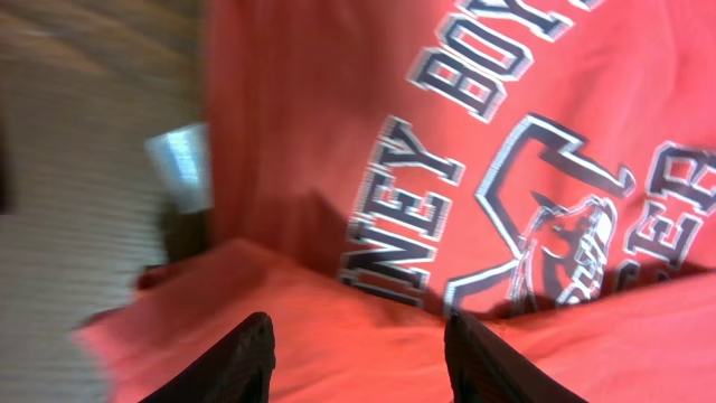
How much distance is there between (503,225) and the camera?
191 mm

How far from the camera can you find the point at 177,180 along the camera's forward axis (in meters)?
0.145

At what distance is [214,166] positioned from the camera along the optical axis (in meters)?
0.148

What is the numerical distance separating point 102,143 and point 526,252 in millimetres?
204

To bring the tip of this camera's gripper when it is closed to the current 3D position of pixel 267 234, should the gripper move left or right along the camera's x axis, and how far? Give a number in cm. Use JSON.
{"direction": "left", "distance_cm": 4.0}

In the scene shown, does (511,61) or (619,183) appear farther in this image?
(619,183)

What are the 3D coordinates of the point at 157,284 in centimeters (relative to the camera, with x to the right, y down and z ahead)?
(-8.1, 3.3, 14.3)

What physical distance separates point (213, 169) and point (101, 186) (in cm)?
4.1

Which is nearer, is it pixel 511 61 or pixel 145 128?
pixel 145 128

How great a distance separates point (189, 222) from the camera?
0.149m

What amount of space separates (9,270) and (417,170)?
0.167 metres

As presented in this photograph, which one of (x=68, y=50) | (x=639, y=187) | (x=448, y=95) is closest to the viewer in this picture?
(x=68, y=50)

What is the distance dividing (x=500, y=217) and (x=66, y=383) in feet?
0.678

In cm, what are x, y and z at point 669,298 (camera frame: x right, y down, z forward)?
(19.7, 6.1, 23.0)

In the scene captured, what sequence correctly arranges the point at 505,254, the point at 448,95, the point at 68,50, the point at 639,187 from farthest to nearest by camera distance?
the point at 639,187 → the point at 505,254 → the point at 448,95 → the point at 68,50

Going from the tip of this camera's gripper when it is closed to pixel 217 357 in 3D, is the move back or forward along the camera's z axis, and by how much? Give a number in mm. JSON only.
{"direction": "back", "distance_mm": 27}

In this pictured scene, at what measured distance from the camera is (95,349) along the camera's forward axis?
0.138 metres

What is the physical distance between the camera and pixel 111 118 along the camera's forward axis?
0.136 meters

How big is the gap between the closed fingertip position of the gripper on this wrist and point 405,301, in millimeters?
91

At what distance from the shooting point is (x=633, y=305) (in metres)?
0.216

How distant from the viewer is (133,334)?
0.450 ft

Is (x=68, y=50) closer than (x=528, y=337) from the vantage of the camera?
Yes

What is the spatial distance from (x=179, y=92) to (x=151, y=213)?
0.161ft

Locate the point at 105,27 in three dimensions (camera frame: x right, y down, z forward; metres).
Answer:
(-0.093, -0.064, 0.131)

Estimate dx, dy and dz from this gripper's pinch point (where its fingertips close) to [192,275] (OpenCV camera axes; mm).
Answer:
(-64, -5, 45)

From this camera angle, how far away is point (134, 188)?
0.463 ft

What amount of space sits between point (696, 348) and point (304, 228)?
11.31 inches
